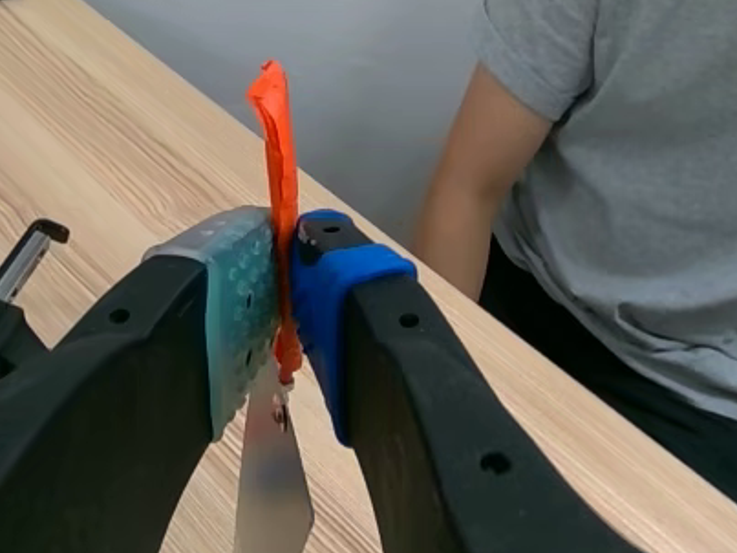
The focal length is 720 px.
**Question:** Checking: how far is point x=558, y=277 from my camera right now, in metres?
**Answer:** 0.756 m.

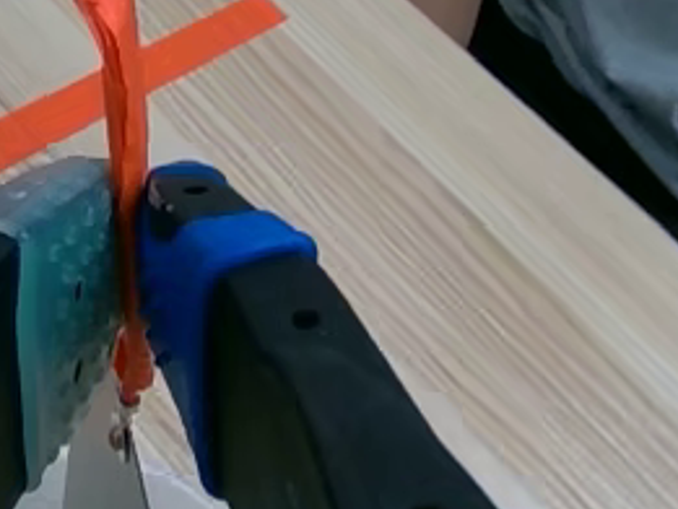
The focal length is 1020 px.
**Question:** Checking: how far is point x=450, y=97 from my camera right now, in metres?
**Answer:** 0.458 m.

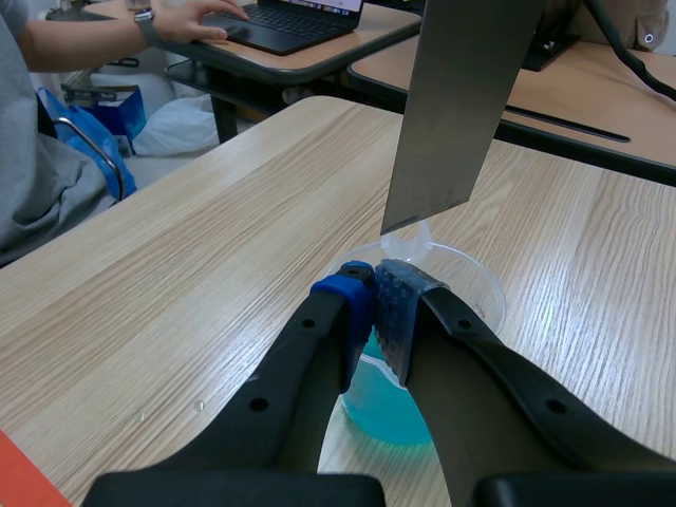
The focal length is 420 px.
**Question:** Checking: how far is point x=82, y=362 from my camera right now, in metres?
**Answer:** 0.277 m.

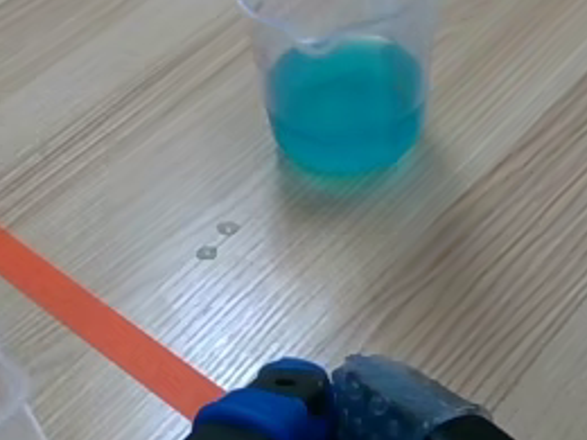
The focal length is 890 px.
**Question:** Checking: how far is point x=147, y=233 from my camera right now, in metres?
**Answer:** 0.433 m.

